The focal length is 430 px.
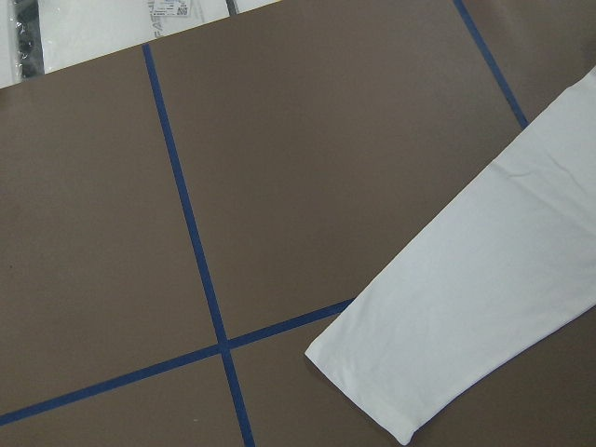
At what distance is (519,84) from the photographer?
517 millimetres

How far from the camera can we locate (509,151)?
0.49m

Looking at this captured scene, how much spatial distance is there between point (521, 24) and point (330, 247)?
37.3 cm

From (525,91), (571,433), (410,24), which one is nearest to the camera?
(571,433)

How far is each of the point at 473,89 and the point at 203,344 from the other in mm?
427

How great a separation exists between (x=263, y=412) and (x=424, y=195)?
287 mm

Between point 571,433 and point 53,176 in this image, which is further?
point 53,176

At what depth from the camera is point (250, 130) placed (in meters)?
0.52

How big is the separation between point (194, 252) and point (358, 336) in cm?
20.0

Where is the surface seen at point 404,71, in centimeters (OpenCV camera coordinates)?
(13.0, -19.0, 53.1)

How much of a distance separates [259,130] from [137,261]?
8.13 inches

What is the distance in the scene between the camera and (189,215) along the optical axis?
49.5 cm

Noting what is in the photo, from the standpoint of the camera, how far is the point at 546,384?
1.393ft

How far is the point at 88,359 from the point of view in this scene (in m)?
0.46

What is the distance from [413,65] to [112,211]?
40.1cm

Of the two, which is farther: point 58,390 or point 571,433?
point 58,390

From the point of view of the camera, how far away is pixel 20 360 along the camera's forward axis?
1.511ft

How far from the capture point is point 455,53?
21.02 inches

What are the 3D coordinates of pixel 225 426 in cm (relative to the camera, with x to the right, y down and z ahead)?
(-7.2, 20.0, 43.1)

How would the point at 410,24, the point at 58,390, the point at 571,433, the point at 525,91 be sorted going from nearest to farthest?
1. the point at 571,433
2. the point at 58,390
3. the point at 525,91
4. the point at 410,24

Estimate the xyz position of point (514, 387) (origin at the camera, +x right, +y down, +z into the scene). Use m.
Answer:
(0.213, 0.159, 0.426)

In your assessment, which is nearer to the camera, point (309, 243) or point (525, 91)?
point (309, 243)

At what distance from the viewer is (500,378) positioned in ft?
1.41
